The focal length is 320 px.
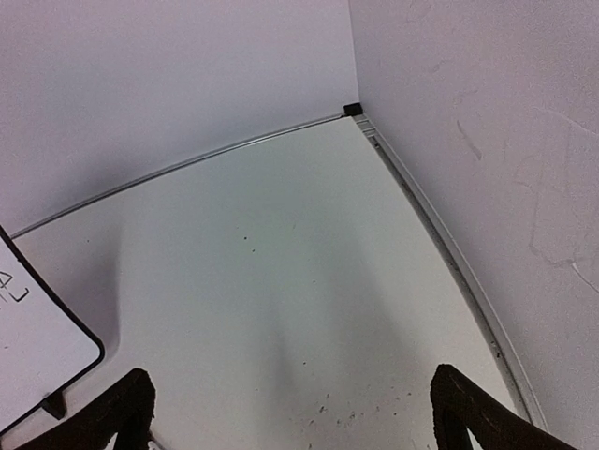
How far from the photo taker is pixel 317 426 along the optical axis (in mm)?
227

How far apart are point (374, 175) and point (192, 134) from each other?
331mm

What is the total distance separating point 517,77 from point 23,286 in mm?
434

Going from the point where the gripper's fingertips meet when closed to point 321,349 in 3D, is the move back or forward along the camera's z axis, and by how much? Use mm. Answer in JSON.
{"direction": "forward", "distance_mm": 178}

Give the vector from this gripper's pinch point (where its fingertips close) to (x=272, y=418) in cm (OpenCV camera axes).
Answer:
(-1.9, 11.0, 14.4)

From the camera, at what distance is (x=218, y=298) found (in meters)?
0.329

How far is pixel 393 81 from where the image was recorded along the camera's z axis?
370 mm

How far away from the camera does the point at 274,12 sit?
414 mm

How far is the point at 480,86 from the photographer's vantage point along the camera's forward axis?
0.700 ft

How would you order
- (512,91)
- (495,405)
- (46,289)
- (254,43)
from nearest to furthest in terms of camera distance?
1. (495,405)
2. (512,91)
3. (46,289)
4. (254,43)

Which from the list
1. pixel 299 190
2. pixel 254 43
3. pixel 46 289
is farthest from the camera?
pixel 254 43

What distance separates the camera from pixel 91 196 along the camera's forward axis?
57.3 cm

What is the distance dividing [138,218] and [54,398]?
0.281 m

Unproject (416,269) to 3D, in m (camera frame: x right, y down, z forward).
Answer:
(0.121, 0.043, 0.301)

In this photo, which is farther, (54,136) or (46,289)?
(54,136)

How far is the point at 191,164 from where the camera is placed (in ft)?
1.664

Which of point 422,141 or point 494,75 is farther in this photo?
point 422,141

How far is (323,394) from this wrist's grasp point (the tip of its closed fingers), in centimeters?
17.7

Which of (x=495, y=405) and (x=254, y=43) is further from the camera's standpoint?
(x=254, y=43)

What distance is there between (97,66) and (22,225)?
17.35 inches

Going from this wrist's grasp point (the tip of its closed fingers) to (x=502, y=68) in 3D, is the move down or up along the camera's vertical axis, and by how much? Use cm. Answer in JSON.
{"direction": "up", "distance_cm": 16.6}

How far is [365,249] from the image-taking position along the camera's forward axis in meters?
0.331

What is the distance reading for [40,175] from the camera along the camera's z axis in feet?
1.659

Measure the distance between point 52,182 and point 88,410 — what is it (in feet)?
2.115

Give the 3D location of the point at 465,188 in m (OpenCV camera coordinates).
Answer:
(0.163, -0.035, 0.274)

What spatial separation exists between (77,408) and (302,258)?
0.312 metres

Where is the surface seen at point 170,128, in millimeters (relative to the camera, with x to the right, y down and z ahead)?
(-214, -170, 521)
